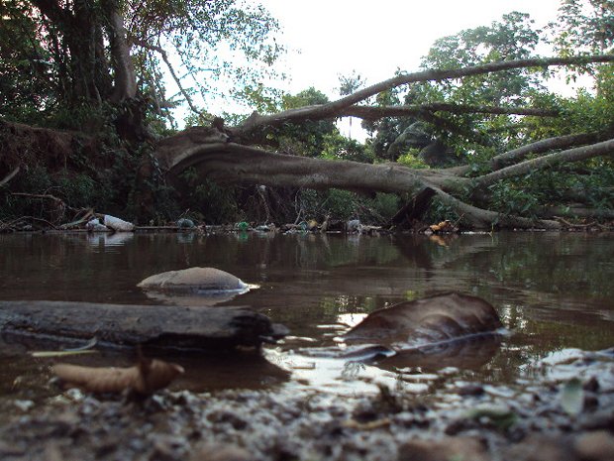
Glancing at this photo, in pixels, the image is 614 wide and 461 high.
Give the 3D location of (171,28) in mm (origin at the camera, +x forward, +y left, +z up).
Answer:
(14359, 3367, 5031)

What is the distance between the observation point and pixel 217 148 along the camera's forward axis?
37.9 ft

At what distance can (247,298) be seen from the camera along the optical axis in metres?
2.35

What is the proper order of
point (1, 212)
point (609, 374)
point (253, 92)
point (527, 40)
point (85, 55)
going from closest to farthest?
point (609, 374), point (1, 212), point (85, 55), point (253, 92), point (527, 40)

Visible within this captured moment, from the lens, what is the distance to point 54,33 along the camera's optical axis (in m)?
10.5

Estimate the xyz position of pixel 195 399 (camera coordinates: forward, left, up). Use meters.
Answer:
(1.06, 0.20, -0.31)

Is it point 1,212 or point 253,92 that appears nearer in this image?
point 1,212

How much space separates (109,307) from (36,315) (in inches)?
9.0

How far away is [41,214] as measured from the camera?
940 cm

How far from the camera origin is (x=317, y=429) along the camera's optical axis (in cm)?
90

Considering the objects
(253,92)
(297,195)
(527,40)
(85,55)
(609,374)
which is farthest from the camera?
(527,40)

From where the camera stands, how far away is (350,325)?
1.79 metres

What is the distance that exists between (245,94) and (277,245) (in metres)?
11.5

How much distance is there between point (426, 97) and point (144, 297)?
1054 cm

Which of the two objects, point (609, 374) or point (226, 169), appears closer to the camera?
point (609, 374)

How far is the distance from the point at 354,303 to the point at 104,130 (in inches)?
388

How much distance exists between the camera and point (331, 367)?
1.31 meters

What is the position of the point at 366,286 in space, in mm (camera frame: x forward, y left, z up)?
(2744, -285, -264)

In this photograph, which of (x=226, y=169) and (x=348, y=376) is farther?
(x=226, y=169)

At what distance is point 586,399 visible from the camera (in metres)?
0.95

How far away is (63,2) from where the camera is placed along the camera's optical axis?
35.3 ft

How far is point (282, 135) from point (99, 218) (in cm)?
450

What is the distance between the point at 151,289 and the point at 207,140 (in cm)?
940
